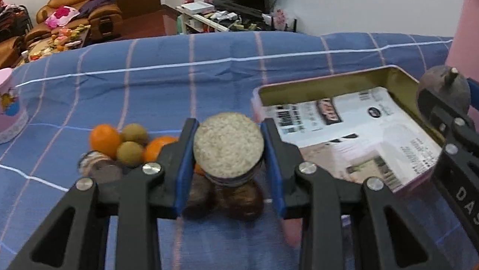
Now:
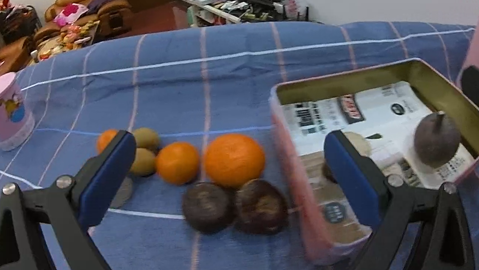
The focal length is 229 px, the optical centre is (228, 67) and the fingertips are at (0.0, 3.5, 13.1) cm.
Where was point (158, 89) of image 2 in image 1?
[148, 89]
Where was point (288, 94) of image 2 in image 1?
[269, 96]
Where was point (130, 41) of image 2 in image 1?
[122, 44]
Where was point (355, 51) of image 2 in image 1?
[333, 59]
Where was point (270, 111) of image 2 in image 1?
[252, 110]
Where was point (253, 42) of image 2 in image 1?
[238, 49]
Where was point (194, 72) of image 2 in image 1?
[182, 75]
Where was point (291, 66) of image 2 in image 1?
[273, 72]
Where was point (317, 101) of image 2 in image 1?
[297, 103]
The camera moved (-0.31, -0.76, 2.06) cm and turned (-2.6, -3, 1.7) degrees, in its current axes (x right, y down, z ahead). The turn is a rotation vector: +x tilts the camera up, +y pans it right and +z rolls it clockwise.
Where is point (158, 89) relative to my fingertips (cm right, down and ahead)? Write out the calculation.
Same point in image 1: (148, 89)
Lens distortion: small
With the camera's turn undone = (148, 89) rotated by (2.6, 3, -1.7) degrees = (162, 80)
Shift in y = 80 - 89 = -9 px, too small to triangulate
Estimated depth ~ 26.3 cm
Right of the camera ~ -8.4 cm
Down from the camera ~ 2.5 cm
Offset = (right, down, depth) - fingertips = (-8.4, 2.5, 26.3) - (0.0, 3.5, 13.1) = (-8.4, -1.0, 13.2) cm
Between the fingers? no
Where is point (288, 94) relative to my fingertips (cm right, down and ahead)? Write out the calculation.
Same point in image 1: (269, 96)
Lens distortion: small
With the camera's turn undone = (269, 96) rotated by (2.6, 3, -1.7) degrees = (282, 84)
Shift in y = 84 - 94 = -10 px
Pixels from centre = 84 - 67 = 17 px
Depth = (focal length * move down - pixels from centre * move ahead) / shift = (229 * (-0.76) - 17 * 2.06) / (-10) = (-174.04 - 35.02) / (-10) = -209.06 / (-10) = 20.9 cm
Right of the camera = (x - centre x) * depth / focal length = (288 - 228) * 20.9 / 229 = 5.5 cm
Down from the camera = (y - centre y) * depth / focal length = (94 - 67) * 20.9 / 229 = 2.5 cm
Offset = (right, down, depth) - fingertips = (5.5, 2.5, 20.9) - (0.0, 3.5, 13.1) = (5.5, -1.0, 7.8) cm
Between the fingers? no
